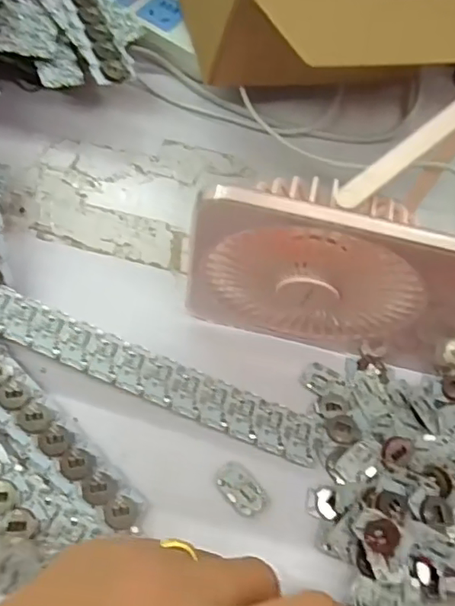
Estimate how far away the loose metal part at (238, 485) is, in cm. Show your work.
Edge pixels: (223, 464), (259, 513)
True span ≈ 3.4 cm
Span in pixels = √((259 − 223)² + (513 − 464)²) = 61 px
Focal length ≈ 560 px
Distance from the camera = focal length × true span ÷ span in pixels = 560 × 3.4 ÷ 61 = 31.2 cm
